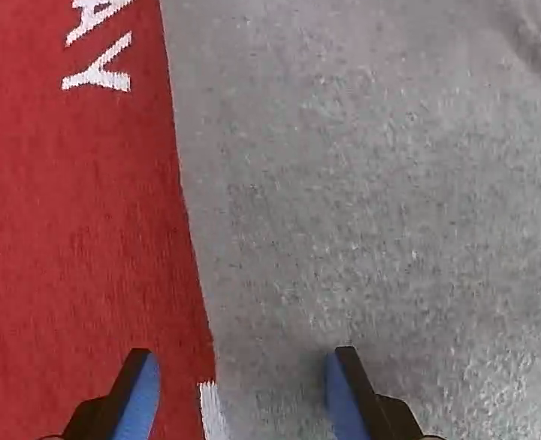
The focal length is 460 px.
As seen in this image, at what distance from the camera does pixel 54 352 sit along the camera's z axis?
6.72 inches

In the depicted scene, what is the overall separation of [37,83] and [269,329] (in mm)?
165

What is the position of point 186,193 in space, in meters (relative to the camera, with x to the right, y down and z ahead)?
(-0.026, -0.008, 0.143)

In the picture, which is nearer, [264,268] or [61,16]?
[264,268]

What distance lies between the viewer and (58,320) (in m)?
0.174

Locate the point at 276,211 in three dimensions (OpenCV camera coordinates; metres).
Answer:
(0.002, -0.002, 0.135)

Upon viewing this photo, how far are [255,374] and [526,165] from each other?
0.398 feet

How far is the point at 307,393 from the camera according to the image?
0.409ft

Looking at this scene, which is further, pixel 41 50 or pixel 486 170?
pixel 41 50

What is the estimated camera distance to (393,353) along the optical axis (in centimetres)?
12.9

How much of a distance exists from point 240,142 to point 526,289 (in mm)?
108

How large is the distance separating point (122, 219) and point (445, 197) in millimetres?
124

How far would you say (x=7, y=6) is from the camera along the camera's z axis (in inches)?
8.36

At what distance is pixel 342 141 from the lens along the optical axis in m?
0.142

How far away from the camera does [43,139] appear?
19.2cm

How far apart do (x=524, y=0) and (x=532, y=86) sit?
0.059 m

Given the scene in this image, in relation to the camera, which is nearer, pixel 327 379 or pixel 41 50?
pixel 327 379

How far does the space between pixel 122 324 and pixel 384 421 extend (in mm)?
118

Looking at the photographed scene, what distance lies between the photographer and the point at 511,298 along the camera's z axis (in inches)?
5.52

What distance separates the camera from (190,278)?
0.588 ft

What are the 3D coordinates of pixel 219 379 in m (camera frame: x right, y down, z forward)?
(-0.015, 0.048, 0.134)
